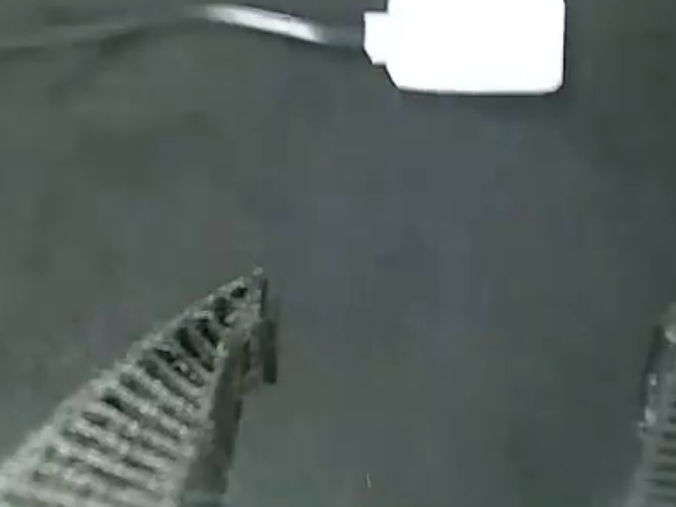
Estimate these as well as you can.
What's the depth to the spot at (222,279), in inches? 9.9in from the camera.
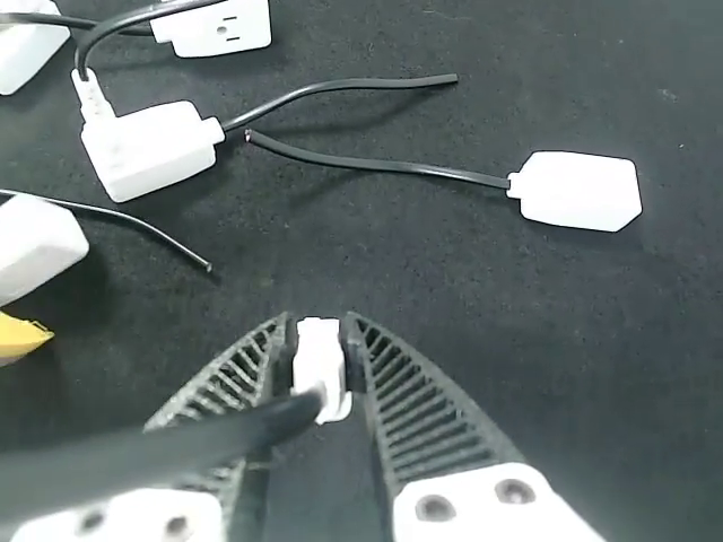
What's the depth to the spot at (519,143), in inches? 10.1in from the camera.
